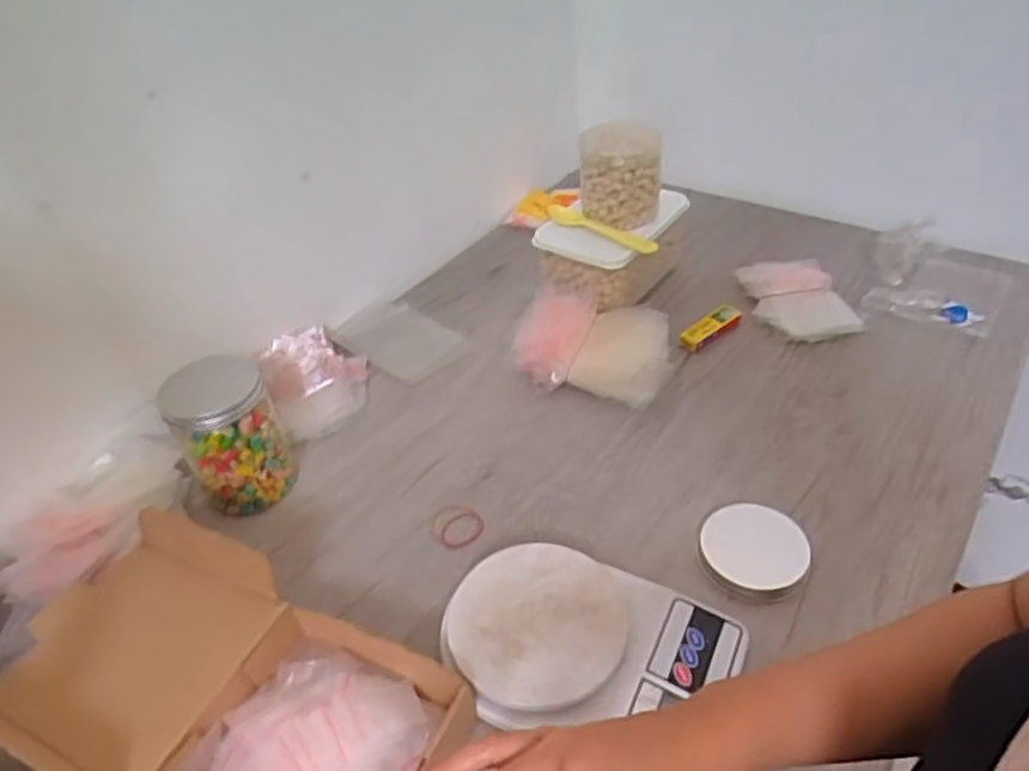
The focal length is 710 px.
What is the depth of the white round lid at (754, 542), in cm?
60.4
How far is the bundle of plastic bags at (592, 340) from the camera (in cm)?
80.4
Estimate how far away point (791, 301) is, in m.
0.852
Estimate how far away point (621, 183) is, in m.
0.824
